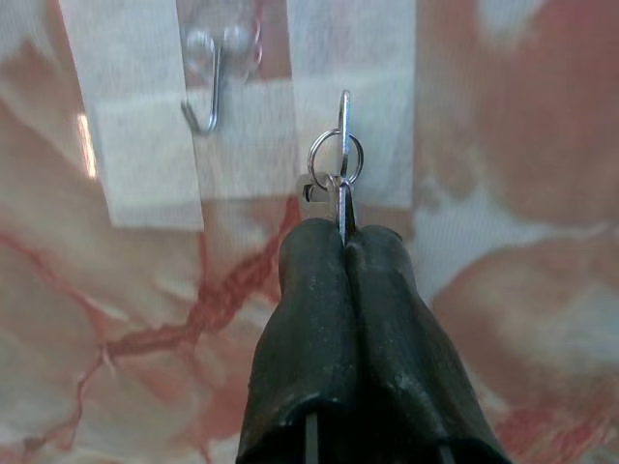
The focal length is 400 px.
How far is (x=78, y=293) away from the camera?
143mm

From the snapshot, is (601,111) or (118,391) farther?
(118,391)

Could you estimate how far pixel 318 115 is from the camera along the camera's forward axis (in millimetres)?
108

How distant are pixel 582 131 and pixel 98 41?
13.3 centimetres

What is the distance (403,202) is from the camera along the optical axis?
11.6cm

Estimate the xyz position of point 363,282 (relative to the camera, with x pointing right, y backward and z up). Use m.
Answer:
(0.009, -0.074, -0.010)

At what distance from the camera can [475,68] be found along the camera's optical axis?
0.100 metres

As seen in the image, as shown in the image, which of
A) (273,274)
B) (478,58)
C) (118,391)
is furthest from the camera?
(118,391)

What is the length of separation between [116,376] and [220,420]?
1.81 inches

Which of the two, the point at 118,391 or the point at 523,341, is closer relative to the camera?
the point at 523,341

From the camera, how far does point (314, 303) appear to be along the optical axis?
6.5 centimetres

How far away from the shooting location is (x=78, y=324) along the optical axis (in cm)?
14.9

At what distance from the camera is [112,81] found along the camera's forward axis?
110 millimetres

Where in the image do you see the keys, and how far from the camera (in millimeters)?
[335, 168], 114 millimeters

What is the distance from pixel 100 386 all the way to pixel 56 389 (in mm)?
21

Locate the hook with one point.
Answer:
[215, 97]

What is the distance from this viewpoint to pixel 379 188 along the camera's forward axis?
0.378ft

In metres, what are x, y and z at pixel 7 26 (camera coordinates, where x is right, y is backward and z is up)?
(-0.084, -0.107, 0.056)

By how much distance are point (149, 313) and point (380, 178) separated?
9.7 centimetres
